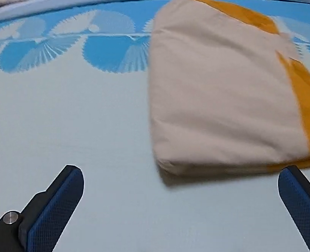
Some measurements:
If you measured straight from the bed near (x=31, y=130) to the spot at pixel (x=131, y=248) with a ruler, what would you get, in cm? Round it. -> Around 27cm.
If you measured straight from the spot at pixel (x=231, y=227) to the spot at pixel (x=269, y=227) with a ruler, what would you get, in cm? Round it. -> Around 5cm.
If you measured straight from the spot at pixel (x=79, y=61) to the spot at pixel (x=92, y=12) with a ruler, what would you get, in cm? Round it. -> Around 27cm.
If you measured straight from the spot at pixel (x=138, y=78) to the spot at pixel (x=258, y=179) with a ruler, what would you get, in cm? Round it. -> Around 28cm.
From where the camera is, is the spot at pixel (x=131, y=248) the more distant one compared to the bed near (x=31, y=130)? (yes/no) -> No.
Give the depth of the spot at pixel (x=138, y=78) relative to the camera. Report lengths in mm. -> It's 440mm away.
